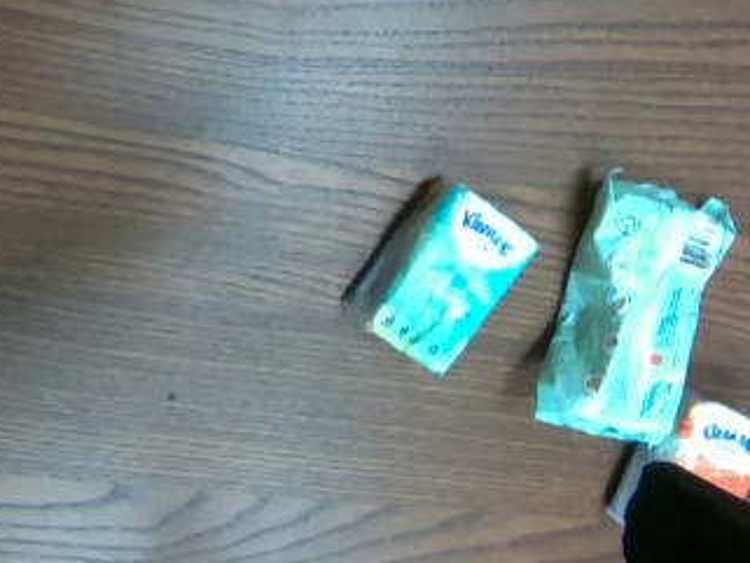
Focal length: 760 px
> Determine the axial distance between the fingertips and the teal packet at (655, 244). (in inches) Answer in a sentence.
The gripper's remaining advance to be level with the teal packet at (655, 244) is 9.2 inches.
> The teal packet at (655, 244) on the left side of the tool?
no
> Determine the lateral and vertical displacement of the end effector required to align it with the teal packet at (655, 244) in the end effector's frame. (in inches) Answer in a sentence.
The sideways and vertical offset from the gripper's axis to the teal packet at (655, 244) is 6.9 inches to the right and 3.4 inches down.
